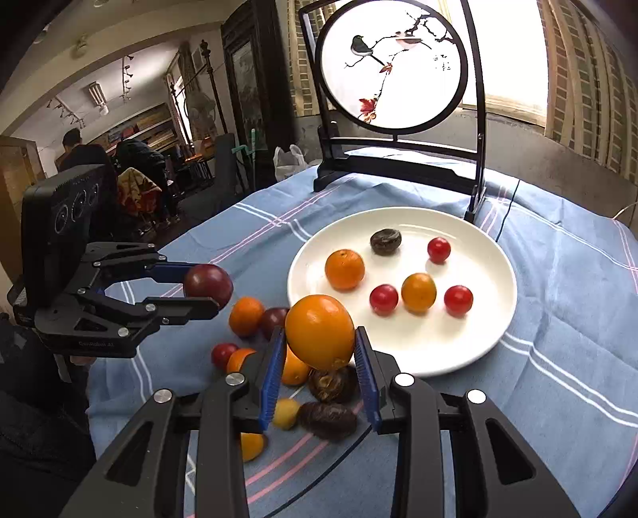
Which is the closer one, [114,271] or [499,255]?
[114,271]

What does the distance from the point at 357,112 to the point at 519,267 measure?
0.404 meters

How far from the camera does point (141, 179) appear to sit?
2.055 metres

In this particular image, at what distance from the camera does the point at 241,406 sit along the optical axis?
0.229 ft

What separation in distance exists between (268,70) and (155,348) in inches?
65.00

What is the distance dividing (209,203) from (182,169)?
7.501ft

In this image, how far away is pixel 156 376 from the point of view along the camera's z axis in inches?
8.80

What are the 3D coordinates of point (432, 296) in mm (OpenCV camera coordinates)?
(107, 24, 219)

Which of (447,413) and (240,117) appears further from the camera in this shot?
(240,117)

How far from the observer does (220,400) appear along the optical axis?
6.7 centimetres

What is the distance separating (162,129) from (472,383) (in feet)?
17.277

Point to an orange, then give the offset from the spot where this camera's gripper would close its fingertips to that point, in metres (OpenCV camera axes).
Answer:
[319, 331], offset (-0.001, -0.009, -0.021)

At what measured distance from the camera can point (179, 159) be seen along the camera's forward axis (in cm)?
329.3

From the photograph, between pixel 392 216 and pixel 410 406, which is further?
pixel 392 216

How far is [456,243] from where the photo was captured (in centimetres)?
29.2

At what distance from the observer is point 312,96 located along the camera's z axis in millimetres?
1025

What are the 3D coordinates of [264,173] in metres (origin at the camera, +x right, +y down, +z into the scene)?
(-0.417, -0.730, 1.692)

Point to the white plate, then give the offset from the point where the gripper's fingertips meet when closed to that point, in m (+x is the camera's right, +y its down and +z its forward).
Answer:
(495, 339), offset (0.144, 0.020, 0.032)

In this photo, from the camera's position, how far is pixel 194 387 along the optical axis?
0.697ft
